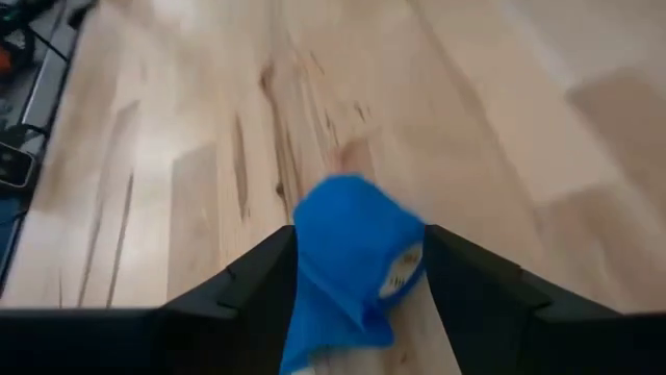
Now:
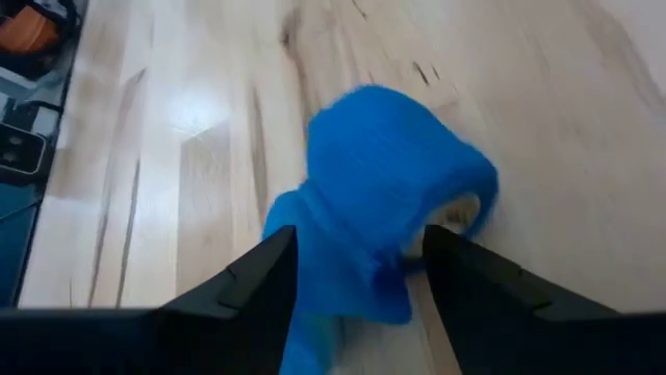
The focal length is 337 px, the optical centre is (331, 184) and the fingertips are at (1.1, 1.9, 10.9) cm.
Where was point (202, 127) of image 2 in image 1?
[192, 148]
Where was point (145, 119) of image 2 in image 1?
[137, 141]
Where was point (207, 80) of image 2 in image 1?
[197, 111]
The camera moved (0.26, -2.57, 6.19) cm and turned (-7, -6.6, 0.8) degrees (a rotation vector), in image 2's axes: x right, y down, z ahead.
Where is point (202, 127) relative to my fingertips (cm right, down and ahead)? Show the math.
Match in image 1: (192, 148)
Lens distortion: small
Without the rotation = (192, 148) rotated by (7, 6.6, -0.8) degrees = (233, 110)
Disparity in x = 233 − 202 = 31 px
Pixels from centre = 233 − 331 = -98 px
Depth = (focal length × move right − pixels from centre × move ahead) / disparity = (337 × 0.26 − (-98) × 6.19) / 31 = (87.62 − (-606.62)) / 31 = 694.24 / 31 = 22.4 cm
Right of the camera = (x − centre x) × depth / focal length = (202 − 331) × 22.4 / 337 = -8.6 cm
Down from the camera = (y − centre y) × depth / focal length = (127 − 184) × 22.4 / 337 = -3.8 cm
From the fingertips = (right, down, depth) − fingertips = (-8.6, -3.8, 22.4) − (1.1, 1.9, 10.9) = (-9.7, -5.7, 11.5) cm
Is that point where the fingertips would close? no
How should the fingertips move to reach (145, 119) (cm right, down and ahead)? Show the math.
Match in image 1: (137, 141)
Lens distortion: small
Without the rotation = (137, 141) rotated by (7, 6.6, -0.8) degrees = (181, 104)
Disparity in x = 181 − 145 = 36 px
Pixels from centre = 181 − 331 = -150 px
Depth = (focal length × move right − pixels from centre × move ahead) / disparity = (337 × 0.26 − (-150) × 6.19) / 36 = (87.62 − (-928.5)) / 36 = 1016.12 / 36 = 28.2 cm
Right of the camera ≈ -15.7 cm
Down from the camera ≈ -5.5 cm
From the fingertips = (right, down, depth) − fingertips = (-15.7, -5.5, 28.2) − (1.1, 1.9, 10.9) = (-16.8, -7.4, 17.3) cm
Is that point where the fingertips would close? no
